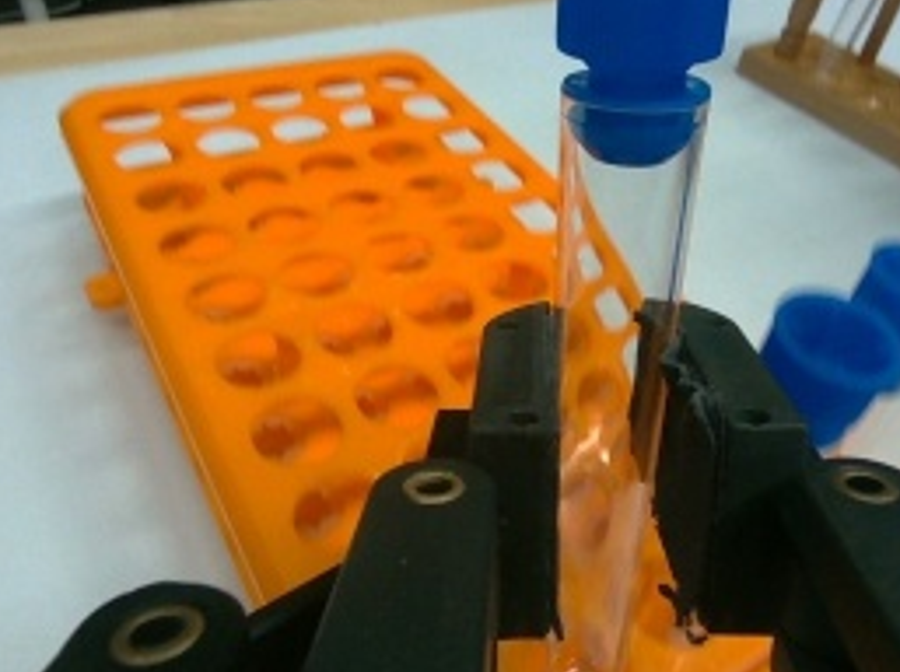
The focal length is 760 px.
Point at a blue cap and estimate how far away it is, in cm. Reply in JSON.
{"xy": [835, 348], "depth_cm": 8.5}
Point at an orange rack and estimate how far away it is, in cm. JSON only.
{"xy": [323, 211], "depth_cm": 20.9}
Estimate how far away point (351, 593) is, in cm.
5.9
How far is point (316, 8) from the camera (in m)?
0.463
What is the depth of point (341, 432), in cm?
15.8
